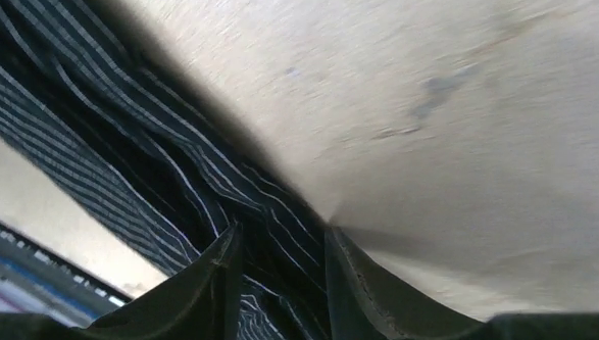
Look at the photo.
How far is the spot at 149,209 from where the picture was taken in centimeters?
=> 15.5
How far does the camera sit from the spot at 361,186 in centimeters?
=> 12.7
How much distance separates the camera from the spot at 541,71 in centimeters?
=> 8.6
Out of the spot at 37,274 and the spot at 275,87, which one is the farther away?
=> spot at 37,274
